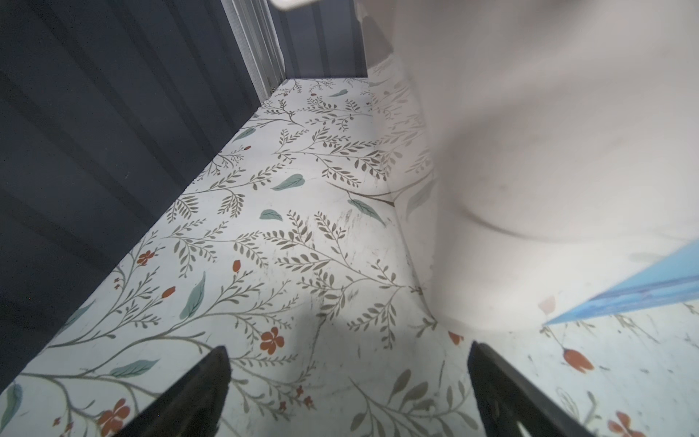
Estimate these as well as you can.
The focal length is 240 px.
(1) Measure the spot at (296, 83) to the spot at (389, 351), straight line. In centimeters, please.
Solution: 36.7 centimeters
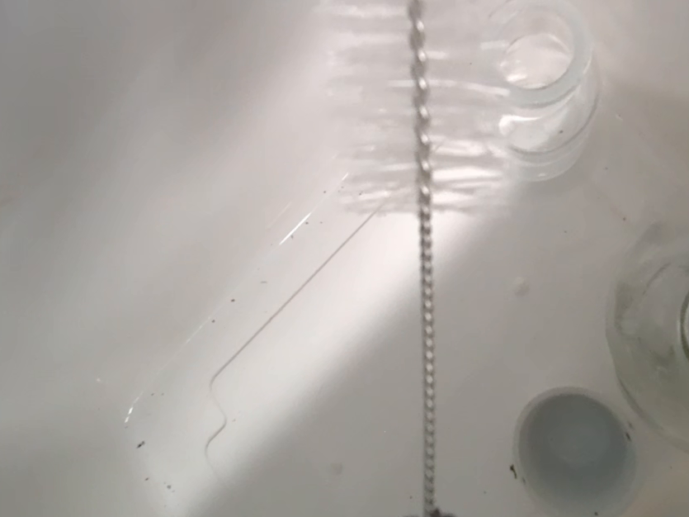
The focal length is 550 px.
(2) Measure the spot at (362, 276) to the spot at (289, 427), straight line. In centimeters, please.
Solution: 7.5 centimeters
